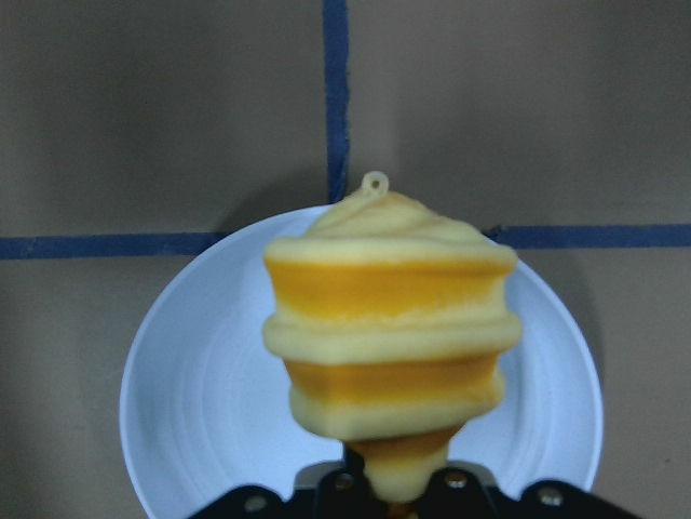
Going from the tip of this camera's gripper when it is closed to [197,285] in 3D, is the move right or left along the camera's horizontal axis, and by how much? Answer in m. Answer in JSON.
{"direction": "left", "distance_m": 0.072}

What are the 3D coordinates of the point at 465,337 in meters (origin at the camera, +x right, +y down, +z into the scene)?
(0.026, 0.017, 0.110)

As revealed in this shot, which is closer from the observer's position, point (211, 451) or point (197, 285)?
point (197, 285)

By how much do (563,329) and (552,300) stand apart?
0.01m

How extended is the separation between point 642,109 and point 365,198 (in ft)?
0.47

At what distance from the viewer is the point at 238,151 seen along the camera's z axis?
21.0 cm

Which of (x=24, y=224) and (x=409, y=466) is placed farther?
(x=24, y=224)

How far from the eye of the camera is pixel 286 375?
23.0cm

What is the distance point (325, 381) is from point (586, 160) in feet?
0.52

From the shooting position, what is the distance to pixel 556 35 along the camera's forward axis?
0.20 meters

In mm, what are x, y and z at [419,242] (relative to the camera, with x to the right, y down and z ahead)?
(15, -4, 108)

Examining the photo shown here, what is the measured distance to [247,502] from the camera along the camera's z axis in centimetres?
10.4

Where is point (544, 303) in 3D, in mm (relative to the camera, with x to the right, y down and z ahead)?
(76, 17, 195)

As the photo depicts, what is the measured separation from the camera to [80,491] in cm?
25.4

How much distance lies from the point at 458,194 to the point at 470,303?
10.7 centimetres

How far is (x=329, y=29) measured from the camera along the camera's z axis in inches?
7.79

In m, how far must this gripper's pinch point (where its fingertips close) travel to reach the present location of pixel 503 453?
0.10

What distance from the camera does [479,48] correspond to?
0.20m

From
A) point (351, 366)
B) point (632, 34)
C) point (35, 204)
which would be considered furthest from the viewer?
point (35, 204)

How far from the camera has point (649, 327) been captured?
8.78 inches

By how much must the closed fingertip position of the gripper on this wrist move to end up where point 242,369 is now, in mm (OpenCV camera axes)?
(-60, -8, 69)

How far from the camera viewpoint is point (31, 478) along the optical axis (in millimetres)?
253

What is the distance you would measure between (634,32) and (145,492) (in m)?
0.28

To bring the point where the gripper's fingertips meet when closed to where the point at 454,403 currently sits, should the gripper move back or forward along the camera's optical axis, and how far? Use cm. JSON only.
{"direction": "back", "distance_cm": 4.8}

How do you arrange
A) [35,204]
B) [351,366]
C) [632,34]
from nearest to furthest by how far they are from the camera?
1. [351,366]
2. [632,34]
3. [35,204]

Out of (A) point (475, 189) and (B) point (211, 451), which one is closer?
(A) point (475, 189)

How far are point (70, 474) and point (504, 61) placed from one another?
0.28 metres
